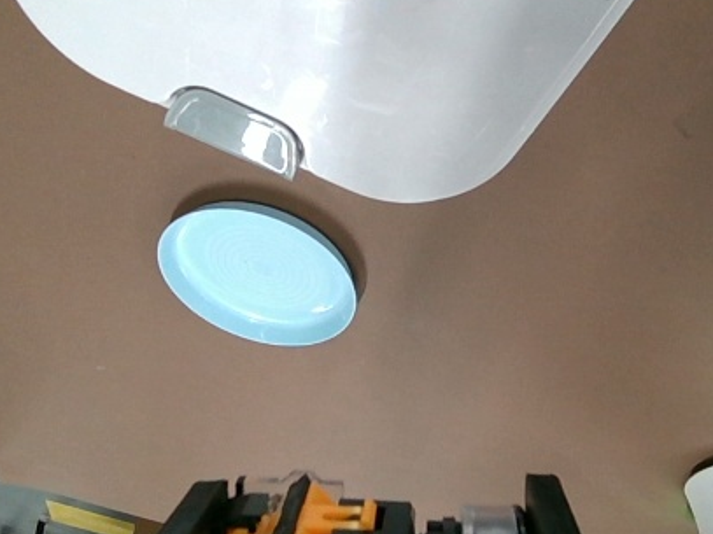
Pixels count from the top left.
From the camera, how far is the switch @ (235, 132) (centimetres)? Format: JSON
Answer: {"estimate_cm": 32.0}
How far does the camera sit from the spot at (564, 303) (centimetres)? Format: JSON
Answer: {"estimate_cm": 58.8}
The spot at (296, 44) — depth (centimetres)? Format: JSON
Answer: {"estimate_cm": 28.2}
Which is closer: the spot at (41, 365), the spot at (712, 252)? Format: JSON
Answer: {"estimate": "spot at (712, 252)"}
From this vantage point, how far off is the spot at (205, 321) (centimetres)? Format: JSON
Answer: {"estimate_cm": 72.6}
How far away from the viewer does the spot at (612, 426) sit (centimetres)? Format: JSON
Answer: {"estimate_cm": 71.2}
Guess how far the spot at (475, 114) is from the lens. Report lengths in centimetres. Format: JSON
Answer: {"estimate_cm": 28.7}
